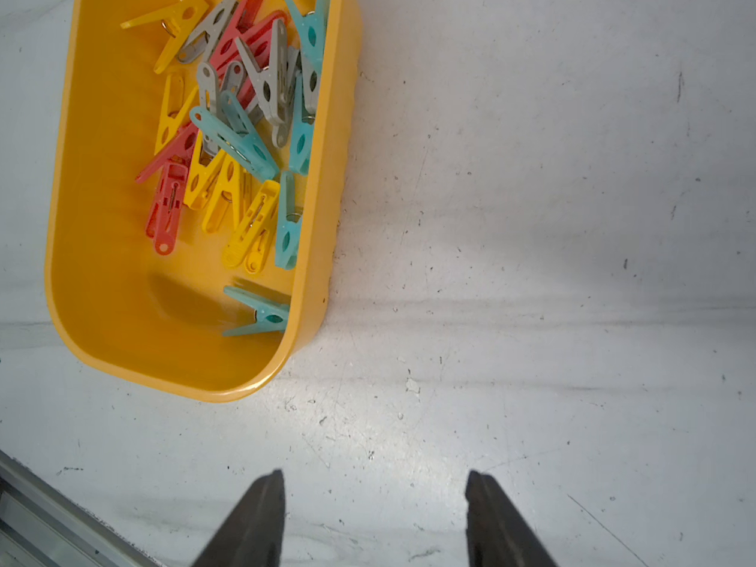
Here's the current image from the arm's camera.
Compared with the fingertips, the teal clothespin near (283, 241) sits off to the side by 6.0 cm left.
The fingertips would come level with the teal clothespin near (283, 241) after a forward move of 16.6 cm.
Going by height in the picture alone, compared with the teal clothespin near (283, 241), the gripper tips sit lower.
